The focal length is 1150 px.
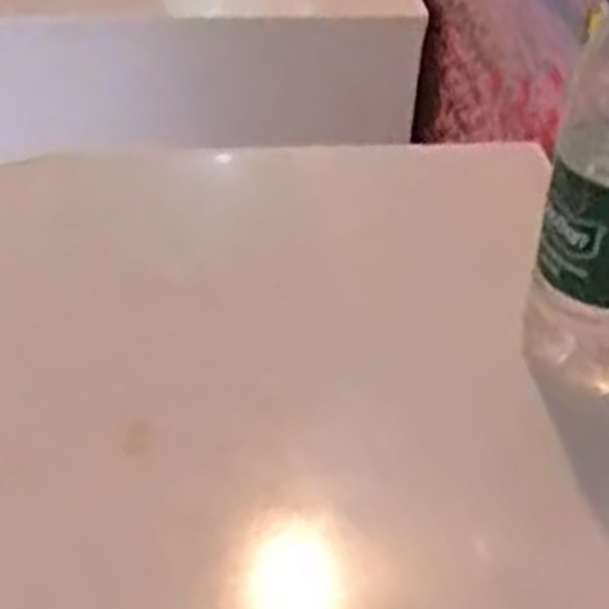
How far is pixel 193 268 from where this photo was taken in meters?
0.813

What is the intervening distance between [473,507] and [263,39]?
2.073 ft

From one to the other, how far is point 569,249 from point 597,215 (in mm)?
31

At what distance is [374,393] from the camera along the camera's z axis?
79.0 cm

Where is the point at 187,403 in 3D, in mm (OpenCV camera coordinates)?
(-75, 64, 740)

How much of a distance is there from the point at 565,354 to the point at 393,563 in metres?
0.190

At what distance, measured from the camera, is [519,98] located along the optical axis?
1.032 meters

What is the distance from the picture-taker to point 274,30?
1.240 m

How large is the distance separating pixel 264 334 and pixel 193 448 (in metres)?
0.118

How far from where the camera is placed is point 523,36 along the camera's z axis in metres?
1.000

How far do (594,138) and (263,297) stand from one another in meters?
0.255

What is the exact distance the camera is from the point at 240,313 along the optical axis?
2.634 feet

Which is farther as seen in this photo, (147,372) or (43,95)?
(43,95)

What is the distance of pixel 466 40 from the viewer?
1174 millimetres

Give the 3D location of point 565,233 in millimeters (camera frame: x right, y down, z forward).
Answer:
(159, -43, 704)

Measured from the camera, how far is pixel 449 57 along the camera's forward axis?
1194 mm

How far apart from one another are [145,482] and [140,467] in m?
0.013

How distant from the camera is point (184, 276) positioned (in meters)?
0.805

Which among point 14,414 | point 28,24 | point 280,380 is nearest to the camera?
point 14,414

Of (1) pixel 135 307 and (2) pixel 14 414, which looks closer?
(2) pixel 14 414

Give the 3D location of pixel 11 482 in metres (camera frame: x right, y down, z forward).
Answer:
(-0.170, 0.103, 0.667)

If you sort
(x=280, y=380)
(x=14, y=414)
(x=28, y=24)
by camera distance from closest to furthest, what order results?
(x=14, y=414) → (x=280, y=380) → (x=28, y=24)

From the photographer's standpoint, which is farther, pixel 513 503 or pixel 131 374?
pixel 513 503
